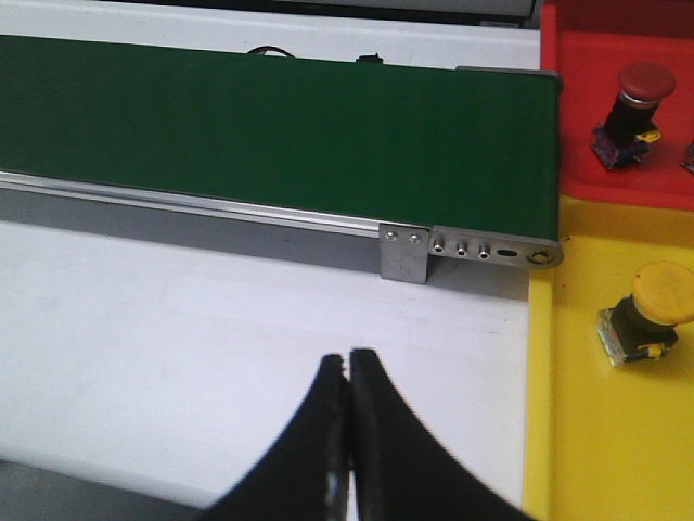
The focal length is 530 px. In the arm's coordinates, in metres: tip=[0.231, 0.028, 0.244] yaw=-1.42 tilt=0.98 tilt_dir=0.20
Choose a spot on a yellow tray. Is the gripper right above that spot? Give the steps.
Yellow tray: pixel (611, 442)
Spot straight below the gripper: below the image
Offset right in the image: about 0.134 m
Offset up in the image: about 0.049 m
Image right, in the arm's axes = (cos(yaw), sin(yaw)) = (cos(-1.42), sin(-1.42)) = (0.150, -0.989)
Image up, in the arm's axes = (-sin(yaw), cos(yaw)) = (0.989, 0.150)
Move = offset right * image right + offset up * image up = 0.134 * (0.150, -0.989) + 0.049 * (0.989, 0.150) = (0.069, -0.125) m
Target = tip + move = (0.231, 0.028) + (0.069, -0.125) = (0.300, -0.097) m
Distance to move = sqrt(0.069^2 + (-0.125)^2) = 0.143 m
Lined up (within 0.02 m)? 0.143 >= 0.02, so no
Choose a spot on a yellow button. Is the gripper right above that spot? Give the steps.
Yellow button: pixel (664, 284)
Spot straight below the gripper: below the image
Offset right in the image: about 0.157 m
Offset up in the image: about 0.111 m
Image right, in the arm's axes = (cos(yaw), sin(yaw)) = (cos(-1.42), sin(-1.42)) = (0.150, -0.989)
Image up, in the arm's axes = (-sin(yaw), cos(yaw)) = (0.989, 0.150)
Move = offset right * image right + offset up * image up = 0.157 * (0.150, -0.989) + 0.111 * (0.989, 0.150) = (0.133, -0.139) m
Target = tip + move = (0.231, 0.028) + (0.133, -0.139) = (0.364, -0.111) m
Distance to move = sqrt(0.133^2 + (-0.139)^2) = 0.192 m
Lined up (within 0.02 m)? 0.192 >= 0.02, so no
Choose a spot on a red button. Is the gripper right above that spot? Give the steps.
Red button: pixel (646, 81)
Spot straight below the gripper: below the image
Offset right in the image: about 0.198 m
Offset up in the image: about 0.269 m
Image right, in the arm's axes = (cos(yaw), sin(yaw)) = (cos(-1.42), sin(-1.42)) = (0.150, -0.989)
Image up, in the arm's axes = (-sin(yaw), cos(yaw)) = (0.989, 0.150)
Move = offset right * image right + offset up * image up = 0.198 * (0.150, -0.989) + 0.269 * (0.989, 0.150) = (0.296, -0.155) m
Target = tip + move = (0.231, 0.028) + (0.296, -0.155) = (0.527, -0.127) m
Distance to move = sqrt(0.296^2 + (-0.155)^2) = 0.334 m
Lined up (within 0.02 m)? 0.334 >= 0.02, so no
